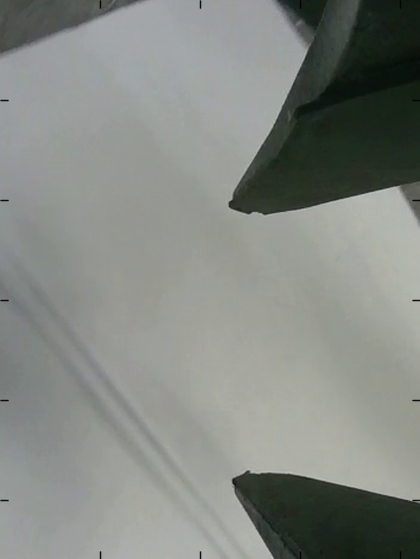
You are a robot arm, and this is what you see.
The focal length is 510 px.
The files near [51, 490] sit 17.4 centimetres from the camera.
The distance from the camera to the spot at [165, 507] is 19.2 centimetres.
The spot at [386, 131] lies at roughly 9.8 centimetres from the camera.
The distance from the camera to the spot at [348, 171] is 11.9 centimetres.
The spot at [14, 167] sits 20.4 centimetres from the camera.
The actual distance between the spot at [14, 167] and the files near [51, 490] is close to 12.5 centimetres.
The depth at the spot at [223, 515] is 20.2 centimetres.
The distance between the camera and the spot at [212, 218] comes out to 24.2 centimetres.
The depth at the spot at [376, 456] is 25.0 centimetres.
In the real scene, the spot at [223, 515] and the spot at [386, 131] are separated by 16.4 centimetres, point to point.
